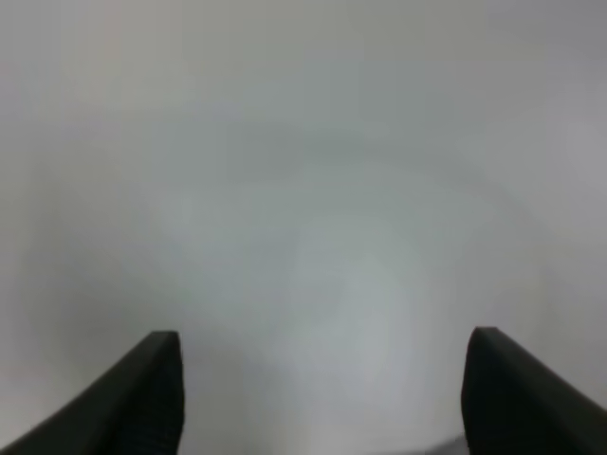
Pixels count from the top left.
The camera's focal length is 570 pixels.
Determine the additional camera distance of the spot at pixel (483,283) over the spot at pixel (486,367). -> 0.148m
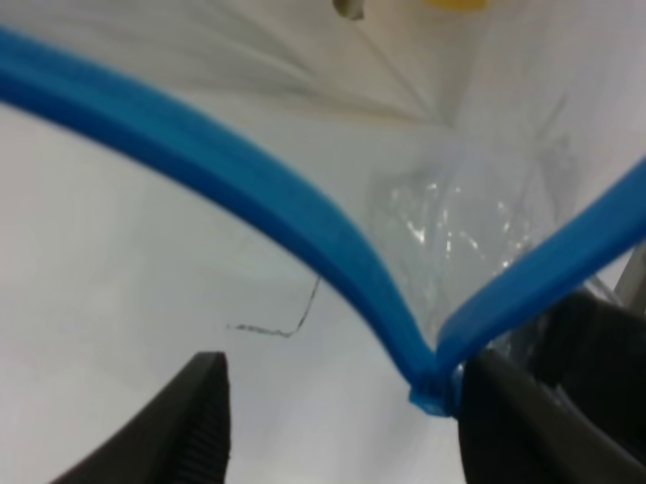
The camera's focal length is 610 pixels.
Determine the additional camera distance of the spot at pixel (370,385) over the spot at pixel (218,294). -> 0.069m
